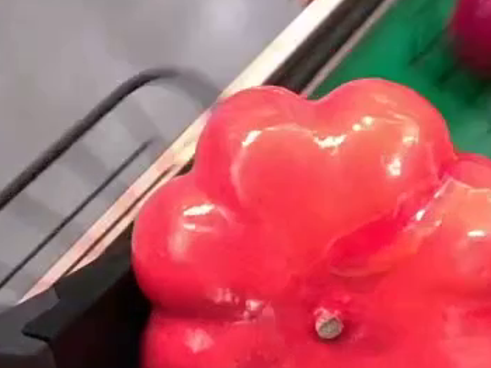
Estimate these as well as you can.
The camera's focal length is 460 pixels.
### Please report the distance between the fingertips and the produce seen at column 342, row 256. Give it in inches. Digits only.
1.5

